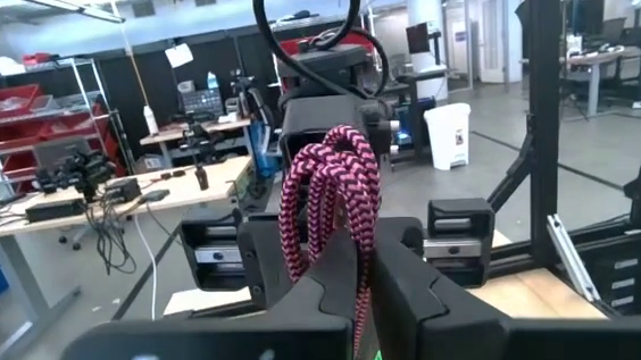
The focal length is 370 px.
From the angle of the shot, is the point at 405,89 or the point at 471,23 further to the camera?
the point at 471,23

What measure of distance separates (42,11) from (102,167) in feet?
11.605

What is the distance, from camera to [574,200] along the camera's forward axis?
2.753m

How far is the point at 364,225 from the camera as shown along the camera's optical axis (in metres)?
0.094

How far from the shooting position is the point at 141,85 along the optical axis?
14.216 feet

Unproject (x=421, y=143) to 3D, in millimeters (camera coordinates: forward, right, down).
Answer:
(3938, 1084, -390)

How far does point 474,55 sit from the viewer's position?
5.101 m

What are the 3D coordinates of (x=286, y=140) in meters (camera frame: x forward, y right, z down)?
(0.193, -0.017, -0.021)

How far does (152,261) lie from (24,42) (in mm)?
3432

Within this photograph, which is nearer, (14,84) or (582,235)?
(582,235)

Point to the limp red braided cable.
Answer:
(330, 193)

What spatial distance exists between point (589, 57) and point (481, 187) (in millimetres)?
2834

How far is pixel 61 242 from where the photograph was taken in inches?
144.97

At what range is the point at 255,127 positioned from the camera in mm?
3936

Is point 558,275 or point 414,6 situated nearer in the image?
point 558,275

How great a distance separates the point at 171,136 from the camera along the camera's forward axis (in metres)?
3.978

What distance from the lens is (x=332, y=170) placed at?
0.100 m

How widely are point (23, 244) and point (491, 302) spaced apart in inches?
180.57
